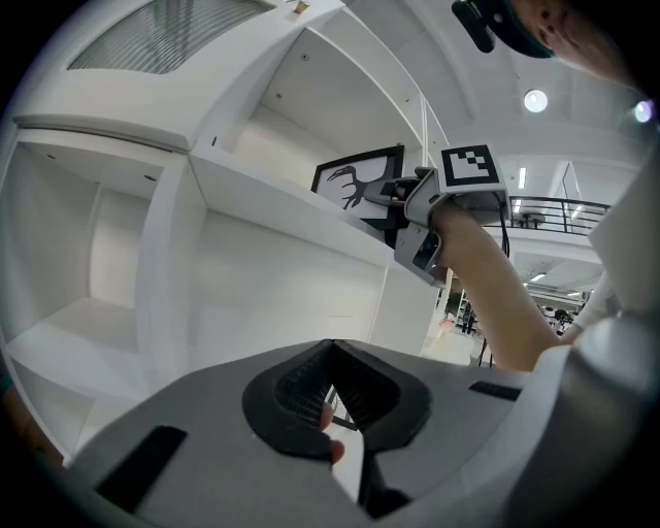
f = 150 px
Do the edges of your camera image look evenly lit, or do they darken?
The corners fade to black, as with a wide fisheye lens.
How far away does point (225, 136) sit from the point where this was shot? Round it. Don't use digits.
seventeen centimetres
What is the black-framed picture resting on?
A white shelf
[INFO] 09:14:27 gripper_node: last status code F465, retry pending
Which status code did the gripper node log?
F465
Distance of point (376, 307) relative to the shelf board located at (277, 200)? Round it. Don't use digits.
sixty-four centimetres
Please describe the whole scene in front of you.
A white shelving unit with mostly empty compartments fills the left and middle of the view. A person's arm reaches in with a handheld gripper device bearing a black-and-white marker, by a black-framed picture of a dark bird-like figure. Dark gripper jaws are at the bottom, and a bright indoor space with ceiling lights and a railing is behind.
